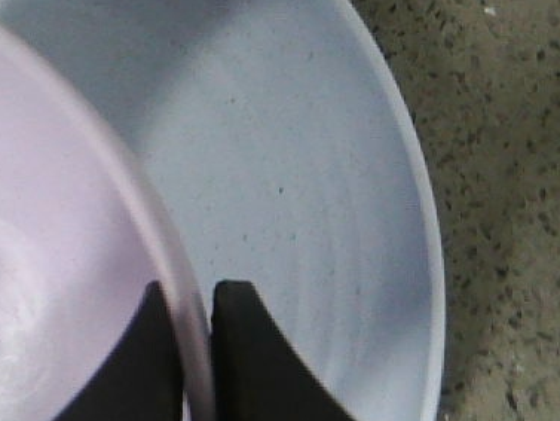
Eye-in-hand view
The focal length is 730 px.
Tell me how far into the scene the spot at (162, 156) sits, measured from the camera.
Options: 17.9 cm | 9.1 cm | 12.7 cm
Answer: 17.9 cm
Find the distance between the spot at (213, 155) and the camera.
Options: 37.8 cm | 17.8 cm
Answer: 17.8 cm
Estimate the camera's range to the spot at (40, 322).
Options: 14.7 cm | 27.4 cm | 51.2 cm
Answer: 14.7 cm
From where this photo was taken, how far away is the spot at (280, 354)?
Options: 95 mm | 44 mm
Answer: 95 mm
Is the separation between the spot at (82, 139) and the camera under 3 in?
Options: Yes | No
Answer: No
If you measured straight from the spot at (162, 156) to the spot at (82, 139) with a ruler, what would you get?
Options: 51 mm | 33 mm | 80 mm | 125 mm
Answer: 51 mm
